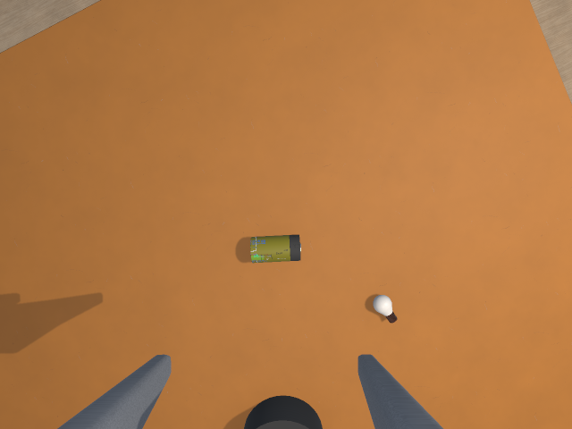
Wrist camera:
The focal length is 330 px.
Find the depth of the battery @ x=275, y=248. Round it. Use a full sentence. From the lens, the battery @ x=275, y=248 is about 40 cm away.
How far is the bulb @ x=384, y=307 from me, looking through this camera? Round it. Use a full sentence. The distance from the camera to the bulb @ x=384, y=307 is 41 cm.
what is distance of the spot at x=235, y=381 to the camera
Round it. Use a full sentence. Measured from the camera, the spot at x=235, y=381 is 45 cm away.
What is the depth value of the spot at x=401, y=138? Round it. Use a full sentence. Relative to the camera, the spot at x=401, y=138 sits at a depth of 42 cm.
